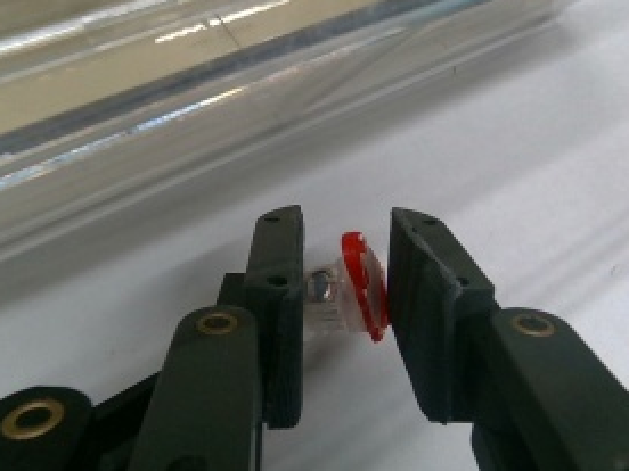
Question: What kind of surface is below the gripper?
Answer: It is a plain, smooth white surface.

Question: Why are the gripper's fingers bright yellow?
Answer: They aren't yellow; they're black.

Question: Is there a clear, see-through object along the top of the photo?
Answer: Yes, there is.

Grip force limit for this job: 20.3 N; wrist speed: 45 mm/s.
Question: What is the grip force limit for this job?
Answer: The grip force limit is 20.3 N.

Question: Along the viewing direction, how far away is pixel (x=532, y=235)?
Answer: around 14.2 cm

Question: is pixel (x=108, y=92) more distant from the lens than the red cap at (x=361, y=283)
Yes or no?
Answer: yes

